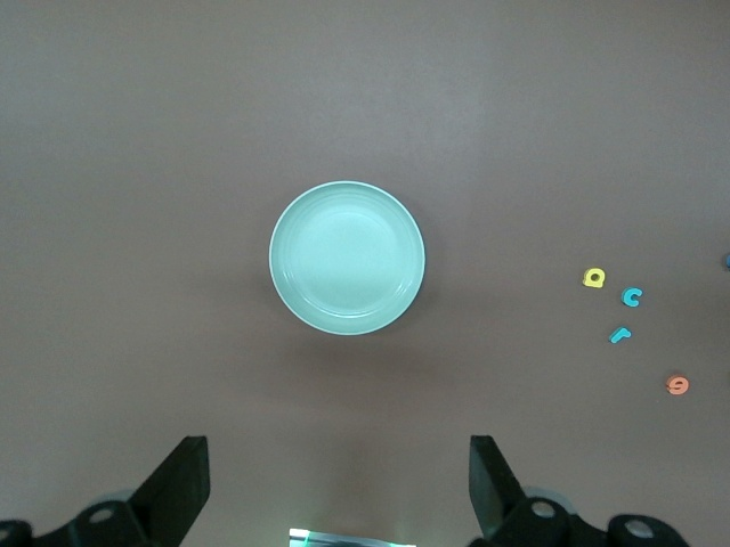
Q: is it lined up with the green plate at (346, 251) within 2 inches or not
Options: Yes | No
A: No
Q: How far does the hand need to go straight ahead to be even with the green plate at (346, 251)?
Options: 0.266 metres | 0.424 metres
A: 0.424 metres
